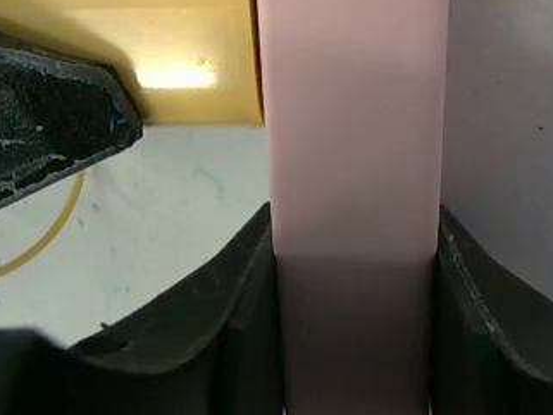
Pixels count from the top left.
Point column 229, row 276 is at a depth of 4 in.
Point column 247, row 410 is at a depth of 3 in.
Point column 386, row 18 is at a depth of 4 in.
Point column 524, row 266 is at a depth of 5 in.
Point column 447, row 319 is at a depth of 3 in.
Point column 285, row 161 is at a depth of 4 in.
